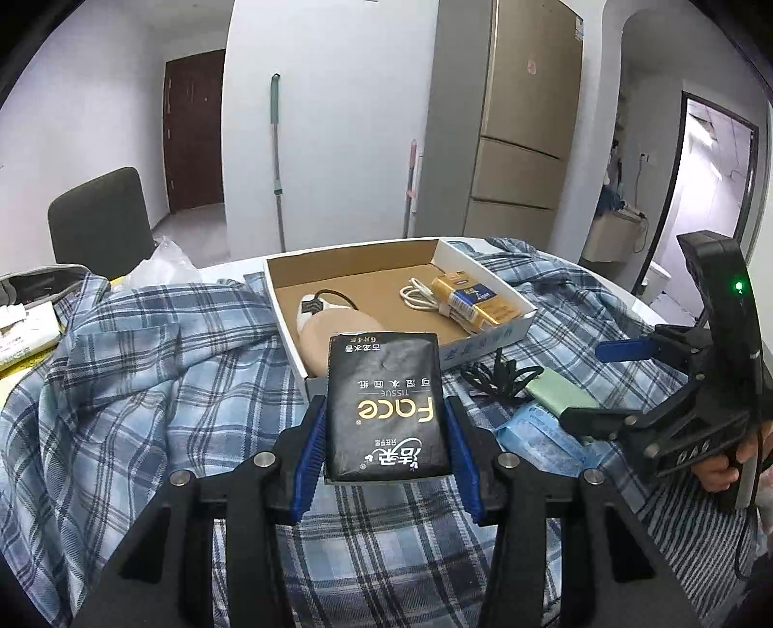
**Which vertical rule-of-thirds line is the plastic bag near (x=167, y=266) nearer to: left or right?
a) left
b) right**
a)

**Where would you grab the plastic bag near (x=167, y=266), its right or left side, to pull it in toward the middle of the image?
a) left
b) right**
b)

